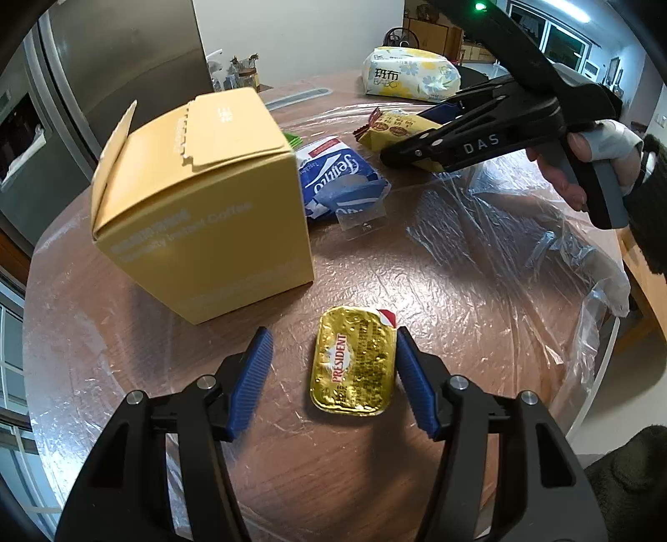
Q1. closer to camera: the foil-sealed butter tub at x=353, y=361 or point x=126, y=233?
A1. point x=126, y=233

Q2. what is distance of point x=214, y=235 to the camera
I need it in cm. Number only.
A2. 8.1

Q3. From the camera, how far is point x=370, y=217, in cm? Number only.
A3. 13.7

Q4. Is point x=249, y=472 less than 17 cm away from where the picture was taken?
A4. Yes

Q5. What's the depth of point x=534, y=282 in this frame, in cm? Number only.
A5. 13.6

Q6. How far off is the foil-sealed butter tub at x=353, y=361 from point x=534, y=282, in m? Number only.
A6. 0.139

